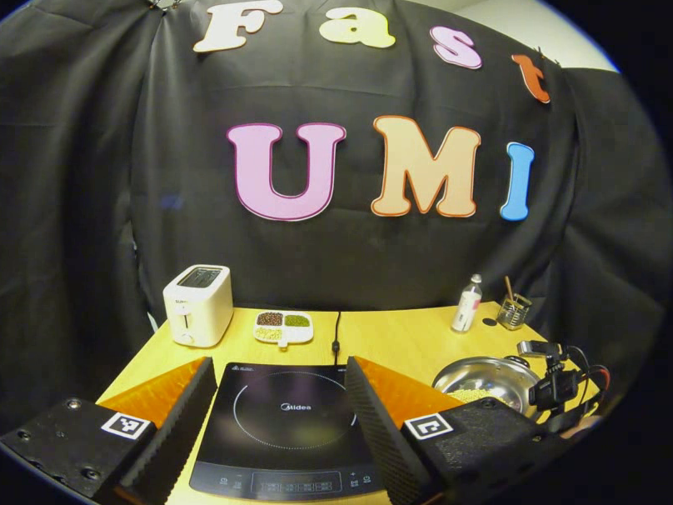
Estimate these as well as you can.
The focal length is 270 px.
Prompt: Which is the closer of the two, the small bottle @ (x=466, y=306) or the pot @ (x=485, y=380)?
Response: The pot is nearer.

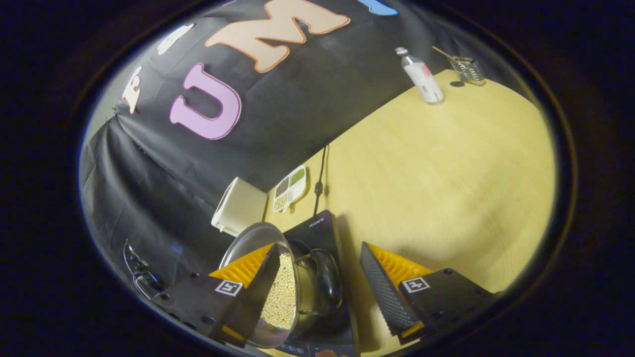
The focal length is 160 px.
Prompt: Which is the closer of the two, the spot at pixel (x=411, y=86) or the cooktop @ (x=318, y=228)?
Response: The cooktop @ (x=318, y=228) is nearer.

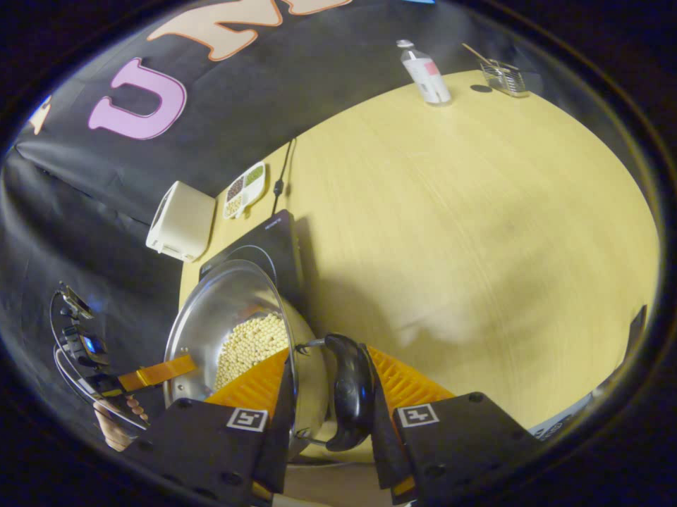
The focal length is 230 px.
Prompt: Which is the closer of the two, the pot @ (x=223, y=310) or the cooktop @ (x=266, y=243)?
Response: The pot is nearer.

